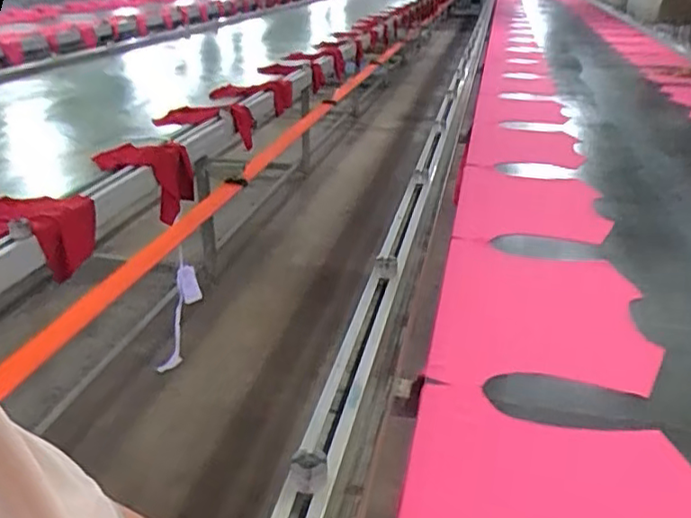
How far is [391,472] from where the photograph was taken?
161.8 centimetres

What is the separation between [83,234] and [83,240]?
0.01m

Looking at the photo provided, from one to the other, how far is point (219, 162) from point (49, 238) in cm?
113.6

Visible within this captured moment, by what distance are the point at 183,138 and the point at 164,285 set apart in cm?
65.8

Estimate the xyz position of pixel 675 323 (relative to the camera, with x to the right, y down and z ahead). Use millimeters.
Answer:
(561, 109, 1074)

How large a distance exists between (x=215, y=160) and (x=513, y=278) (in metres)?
1.43

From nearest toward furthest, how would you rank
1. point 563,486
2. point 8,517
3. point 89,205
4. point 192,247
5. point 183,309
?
point 8,517 < point 563,486 < point 89,205 < point 183,309 < point 192,247

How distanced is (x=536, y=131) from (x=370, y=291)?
1845 mm

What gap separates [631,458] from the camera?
0.76 meters

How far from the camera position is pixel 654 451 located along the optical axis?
0.75m

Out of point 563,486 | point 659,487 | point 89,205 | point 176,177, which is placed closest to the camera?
point 659,487

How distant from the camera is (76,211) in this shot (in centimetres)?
134.5

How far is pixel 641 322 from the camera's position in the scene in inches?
43.44

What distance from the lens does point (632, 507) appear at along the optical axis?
0.74 m

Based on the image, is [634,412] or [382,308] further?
[382,308]

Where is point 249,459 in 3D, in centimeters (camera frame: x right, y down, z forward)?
(-31.7, 66.2, 208.7)

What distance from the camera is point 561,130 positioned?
101.17 inches

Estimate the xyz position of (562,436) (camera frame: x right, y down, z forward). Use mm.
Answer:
(275, 225, 798)

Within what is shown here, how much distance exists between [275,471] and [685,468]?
1507mm

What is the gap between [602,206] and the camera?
5.262 ft

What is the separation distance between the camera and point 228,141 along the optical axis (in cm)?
225.5

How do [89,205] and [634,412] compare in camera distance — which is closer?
[634,412]

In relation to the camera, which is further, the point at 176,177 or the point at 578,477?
the point at 176,177
